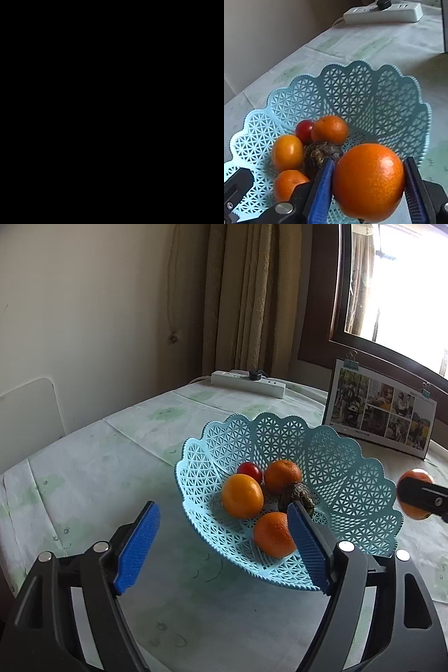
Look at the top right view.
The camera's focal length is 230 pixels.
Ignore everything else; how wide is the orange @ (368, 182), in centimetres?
3
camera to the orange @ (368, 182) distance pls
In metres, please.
0.10
